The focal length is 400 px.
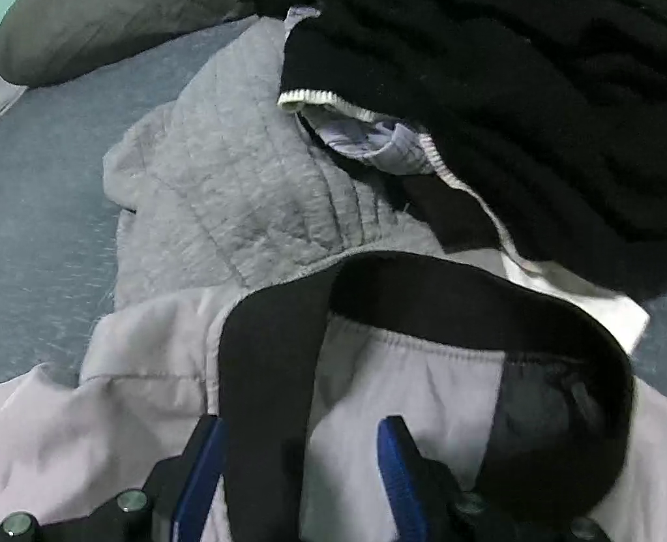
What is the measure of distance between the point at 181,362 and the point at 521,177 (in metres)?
0.143

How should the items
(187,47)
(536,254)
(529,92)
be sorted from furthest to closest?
1. (187,47)
2. (536,254)
3. (529,92)

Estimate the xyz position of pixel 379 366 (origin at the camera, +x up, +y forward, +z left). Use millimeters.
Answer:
(-37, 151, -18)

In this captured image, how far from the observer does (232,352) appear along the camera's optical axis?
133 mm

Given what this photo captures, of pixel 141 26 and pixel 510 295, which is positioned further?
pixel 141 26

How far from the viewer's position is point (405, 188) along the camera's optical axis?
0.562 ft

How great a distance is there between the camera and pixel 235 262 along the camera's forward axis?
6.22 inches

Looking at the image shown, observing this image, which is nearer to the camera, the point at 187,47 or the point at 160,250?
the point at 160,250

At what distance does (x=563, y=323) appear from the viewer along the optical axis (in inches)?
5.01

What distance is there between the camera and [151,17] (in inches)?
17.18

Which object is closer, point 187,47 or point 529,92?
point 529,92

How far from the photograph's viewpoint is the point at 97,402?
0.417 ft

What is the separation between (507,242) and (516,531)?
0.425ft

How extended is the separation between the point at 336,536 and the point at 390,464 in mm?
51

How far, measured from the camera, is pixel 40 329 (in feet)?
0.735

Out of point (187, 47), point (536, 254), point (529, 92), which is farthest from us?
point (187, 47)

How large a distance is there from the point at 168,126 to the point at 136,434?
151 mm

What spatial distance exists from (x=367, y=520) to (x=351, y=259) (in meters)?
0.095

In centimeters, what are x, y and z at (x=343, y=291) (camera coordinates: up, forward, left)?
(-0.8, 15.3, -0.4)

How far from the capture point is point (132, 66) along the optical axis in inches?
18.34

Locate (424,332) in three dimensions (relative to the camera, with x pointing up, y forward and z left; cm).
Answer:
(-2.3, 15.1, -3.5)

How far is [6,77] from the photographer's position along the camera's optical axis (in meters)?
0.532

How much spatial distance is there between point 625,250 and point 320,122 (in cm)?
13.9
